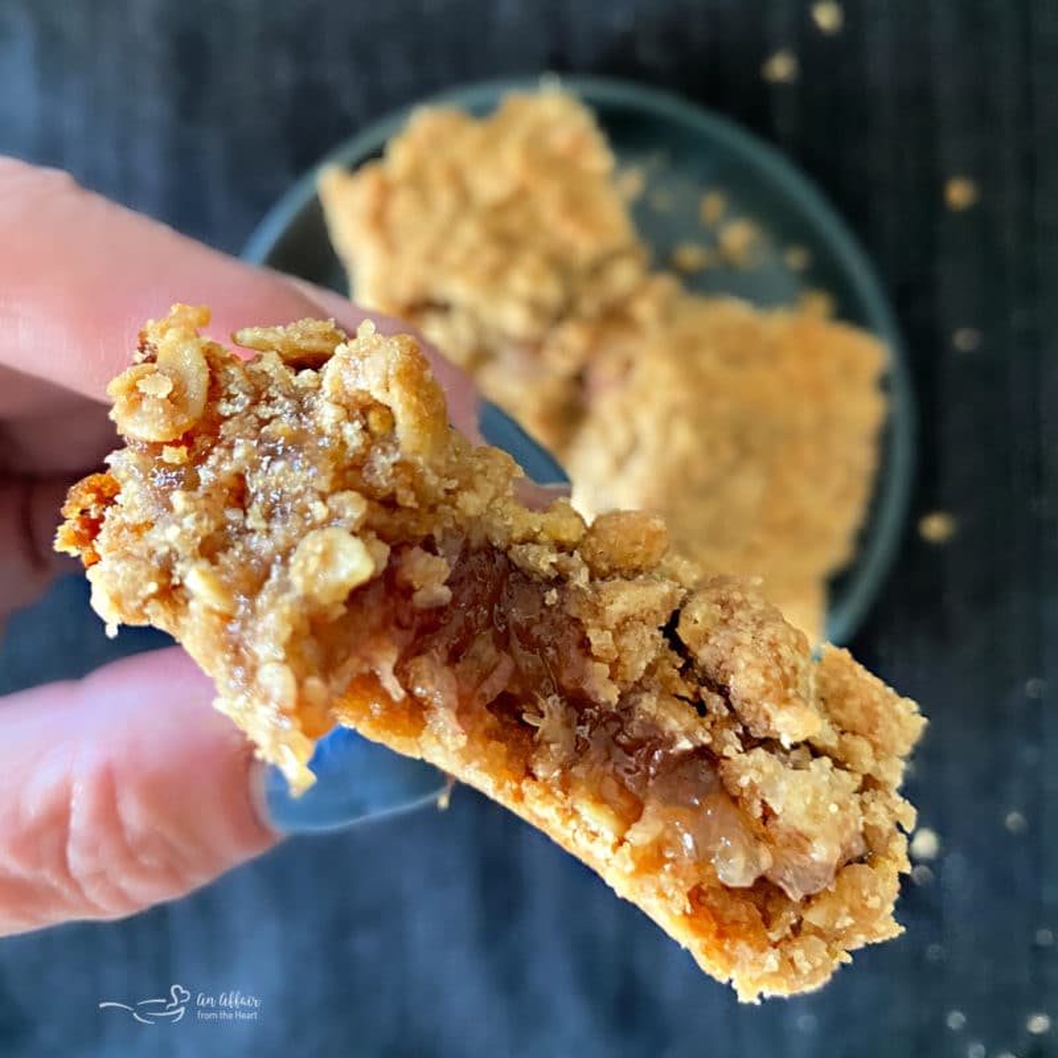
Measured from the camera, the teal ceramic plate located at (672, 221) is 39.7 cm away.
